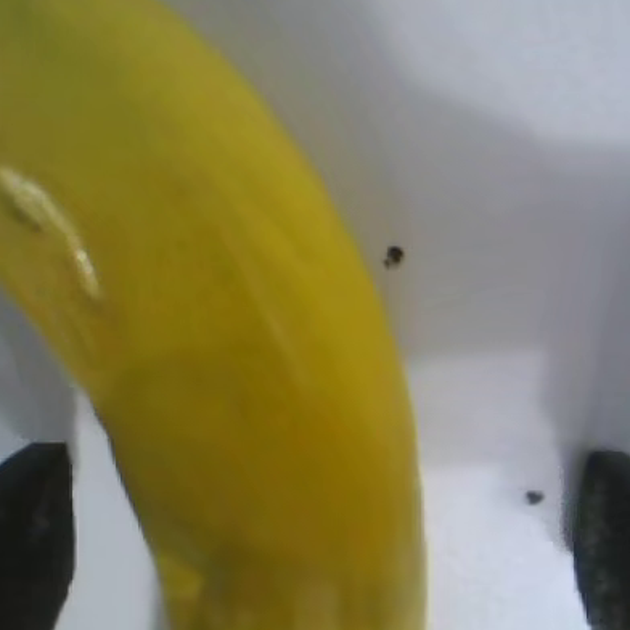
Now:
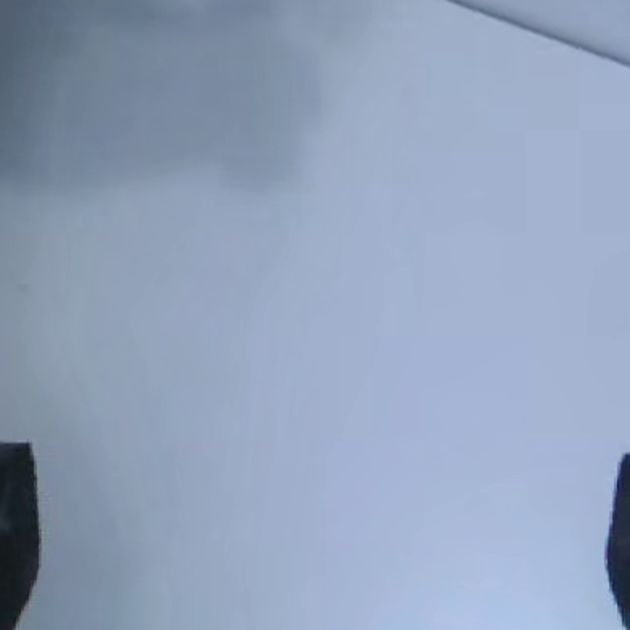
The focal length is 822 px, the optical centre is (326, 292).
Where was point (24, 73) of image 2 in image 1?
out of view
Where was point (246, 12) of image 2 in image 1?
out of view
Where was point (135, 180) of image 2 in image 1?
out of view
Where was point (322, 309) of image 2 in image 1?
out of view
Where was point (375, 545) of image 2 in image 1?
out of view
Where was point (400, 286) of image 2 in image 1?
out of view
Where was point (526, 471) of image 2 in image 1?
out of view
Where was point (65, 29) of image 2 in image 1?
out of view
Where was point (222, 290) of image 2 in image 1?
out of view
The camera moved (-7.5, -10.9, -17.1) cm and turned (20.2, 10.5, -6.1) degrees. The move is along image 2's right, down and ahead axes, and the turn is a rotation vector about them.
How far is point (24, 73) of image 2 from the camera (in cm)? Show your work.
In image 1: out of view, so can't triangulate
Depth by eye ≈ 28.2 cm
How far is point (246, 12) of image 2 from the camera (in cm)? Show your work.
In image 1: out of view, so can't triangulate
Depth by eye ≈ 28.8 cm
